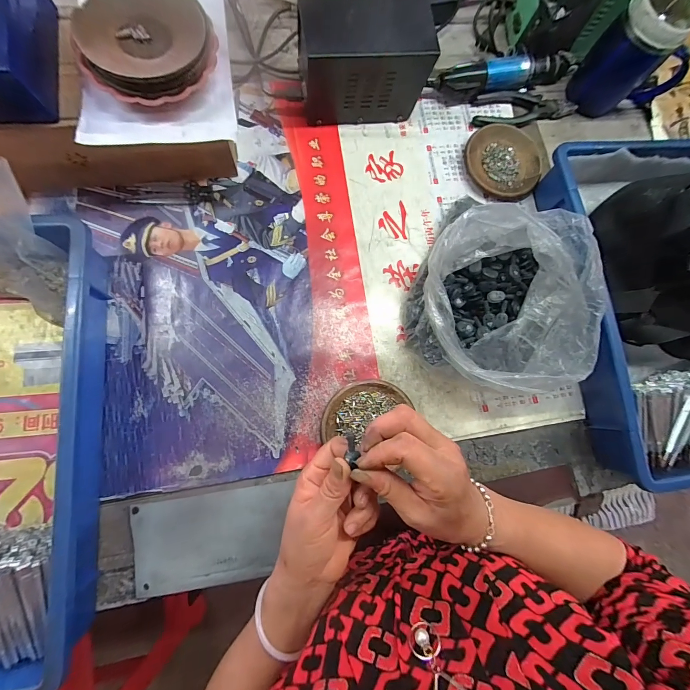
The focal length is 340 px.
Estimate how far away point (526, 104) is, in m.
0.507
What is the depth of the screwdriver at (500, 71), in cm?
50.4
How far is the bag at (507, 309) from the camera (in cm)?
40.2
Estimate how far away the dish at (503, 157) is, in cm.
49.3
